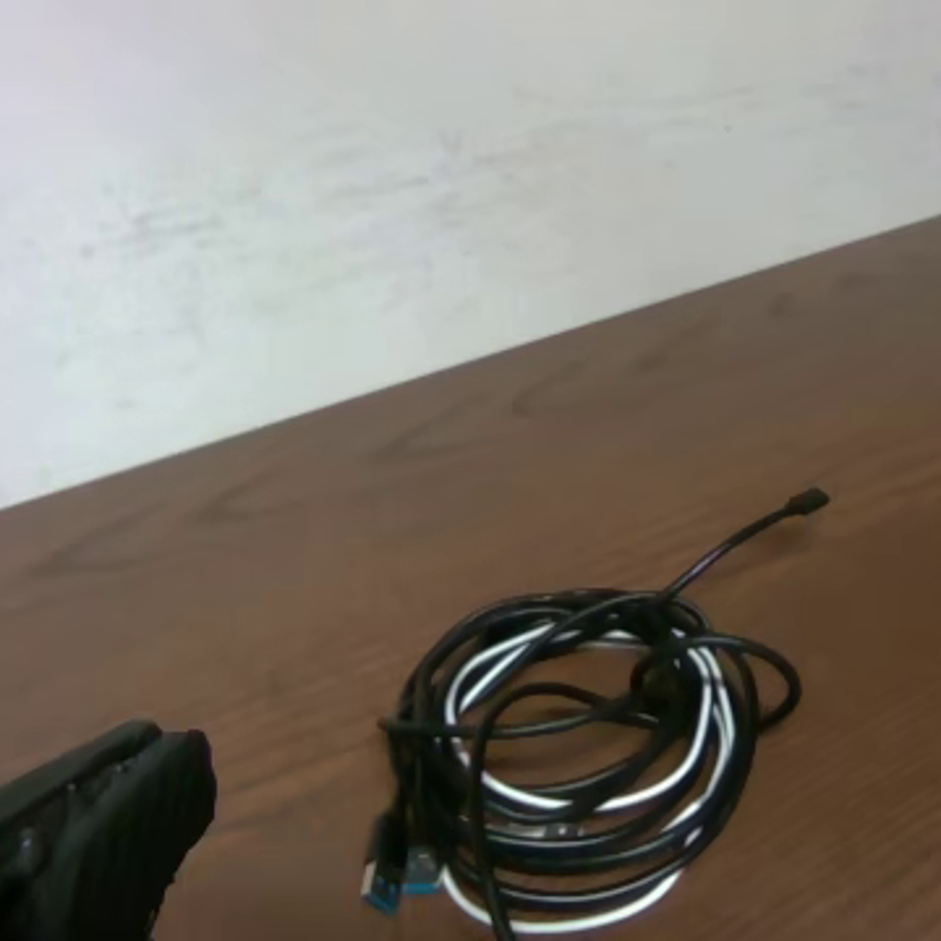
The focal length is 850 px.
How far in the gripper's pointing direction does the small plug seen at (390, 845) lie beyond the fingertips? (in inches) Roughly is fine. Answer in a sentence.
The remaining forward travel before the fingers are even with the small plug seen at (390, 845) is 5in.
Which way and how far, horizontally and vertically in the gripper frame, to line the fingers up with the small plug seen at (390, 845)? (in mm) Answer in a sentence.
The alignment correction needed for the small plug seen at (390, 845) in the gripper frame is 71mm left and 167mm down.
